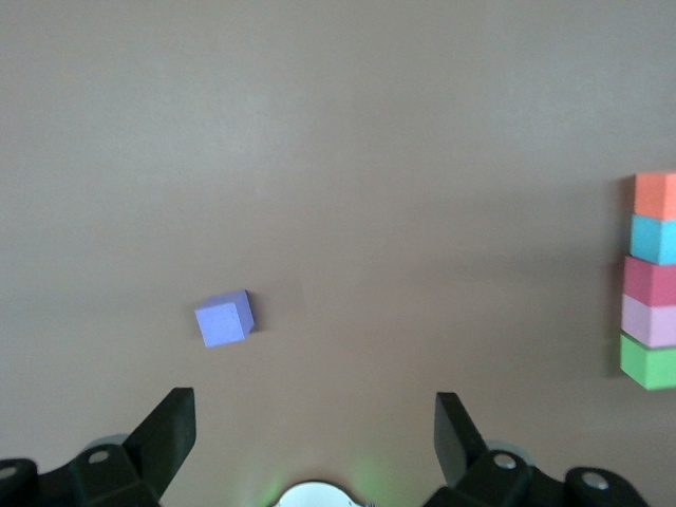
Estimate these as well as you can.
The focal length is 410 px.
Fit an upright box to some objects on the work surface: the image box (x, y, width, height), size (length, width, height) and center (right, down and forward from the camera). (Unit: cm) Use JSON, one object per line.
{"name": "cyan cube", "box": [195, 289, 60, 59], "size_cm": [7.1, 6.5, 5.9], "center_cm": [-16.6, 9.3, 62.0]}

